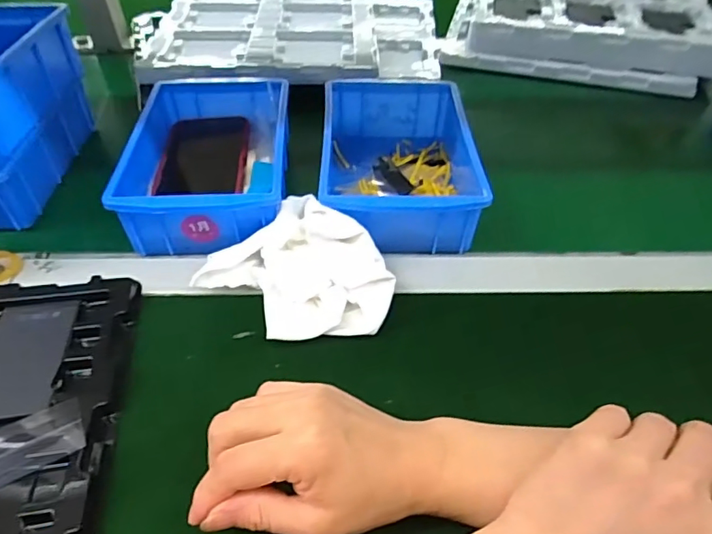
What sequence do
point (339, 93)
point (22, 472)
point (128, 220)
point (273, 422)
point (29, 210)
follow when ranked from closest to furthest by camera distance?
point (273, 422), point (22, 472), point (128, 220), point (29, 210), point (339, 93)

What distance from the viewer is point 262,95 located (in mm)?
530

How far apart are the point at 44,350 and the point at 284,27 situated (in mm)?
520

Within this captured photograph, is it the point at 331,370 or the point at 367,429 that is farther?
the point at 331,370

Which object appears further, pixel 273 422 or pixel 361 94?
pixel 361 94

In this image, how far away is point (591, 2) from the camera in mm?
785

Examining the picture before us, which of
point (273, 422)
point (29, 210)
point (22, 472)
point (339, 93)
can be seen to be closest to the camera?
point (273, 422)

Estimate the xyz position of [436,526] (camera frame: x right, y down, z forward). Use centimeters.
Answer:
(4.3, 13.9, 27.4)

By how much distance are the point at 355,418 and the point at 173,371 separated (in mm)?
149

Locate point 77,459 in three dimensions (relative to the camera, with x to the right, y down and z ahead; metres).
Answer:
(-0.163, 0.113, 0.296)

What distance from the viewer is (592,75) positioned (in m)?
0.68

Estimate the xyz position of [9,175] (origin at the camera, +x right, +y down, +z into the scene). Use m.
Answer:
(-0.285, -0.075, 0.415)

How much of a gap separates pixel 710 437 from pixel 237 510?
233mm

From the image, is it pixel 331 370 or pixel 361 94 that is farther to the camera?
pixel 361 94

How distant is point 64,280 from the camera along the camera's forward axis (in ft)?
1.32

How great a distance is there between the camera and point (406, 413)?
1.086 feet

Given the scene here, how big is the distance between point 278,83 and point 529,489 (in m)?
0.43

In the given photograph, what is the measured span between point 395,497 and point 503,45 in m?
0.63

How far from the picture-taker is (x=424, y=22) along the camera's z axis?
798 millimetres

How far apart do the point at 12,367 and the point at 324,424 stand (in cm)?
23.7

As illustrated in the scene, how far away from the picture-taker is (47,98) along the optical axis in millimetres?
467

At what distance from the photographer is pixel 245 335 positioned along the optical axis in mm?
374

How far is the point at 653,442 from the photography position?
0.24m
